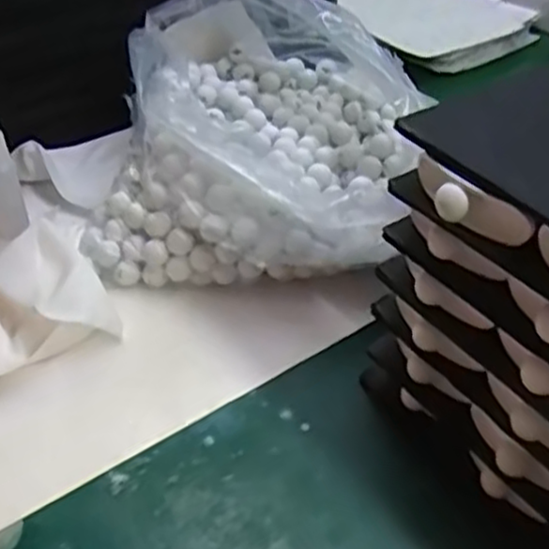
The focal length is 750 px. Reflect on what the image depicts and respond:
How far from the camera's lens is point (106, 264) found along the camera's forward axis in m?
0.466

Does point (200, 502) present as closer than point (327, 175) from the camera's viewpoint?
Yes

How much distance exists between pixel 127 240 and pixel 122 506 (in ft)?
0.550

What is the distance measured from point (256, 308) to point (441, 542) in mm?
175

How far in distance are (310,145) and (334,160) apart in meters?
0.019

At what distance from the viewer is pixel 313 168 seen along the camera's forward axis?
487 mm

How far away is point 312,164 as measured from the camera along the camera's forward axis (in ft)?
1.603

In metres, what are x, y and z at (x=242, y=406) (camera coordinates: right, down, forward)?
(-0.017, 0.070, 0.404)

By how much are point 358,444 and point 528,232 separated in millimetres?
156

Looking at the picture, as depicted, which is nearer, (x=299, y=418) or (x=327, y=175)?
(x=299, y=418)

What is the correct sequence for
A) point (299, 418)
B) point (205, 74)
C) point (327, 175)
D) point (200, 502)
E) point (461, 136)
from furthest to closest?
1. point (205, 74)
2. point (327, 175)
3. point (299, 418)
4. point (200, 502)
5. point (461, 136)

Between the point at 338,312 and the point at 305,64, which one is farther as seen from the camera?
the point at 305,64

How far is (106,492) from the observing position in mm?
363

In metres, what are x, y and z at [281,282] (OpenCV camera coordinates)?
(0.004, 0.005, 0.471)

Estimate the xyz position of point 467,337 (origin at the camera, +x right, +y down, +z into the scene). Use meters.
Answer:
(0.086, 0.028, 0.335)

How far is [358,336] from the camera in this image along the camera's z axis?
44.5cm

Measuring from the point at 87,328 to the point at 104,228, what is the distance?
2.90 inches

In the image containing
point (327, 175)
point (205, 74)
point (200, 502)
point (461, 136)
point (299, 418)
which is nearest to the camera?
point (461, 136)

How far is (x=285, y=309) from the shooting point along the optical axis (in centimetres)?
46.2

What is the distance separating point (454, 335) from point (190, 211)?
0.602 feet

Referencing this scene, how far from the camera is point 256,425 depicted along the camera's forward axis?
0.395m

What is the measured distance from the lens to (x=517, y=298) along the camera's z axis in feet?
1.017

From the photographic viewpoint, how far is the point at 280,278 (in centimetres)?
46.1
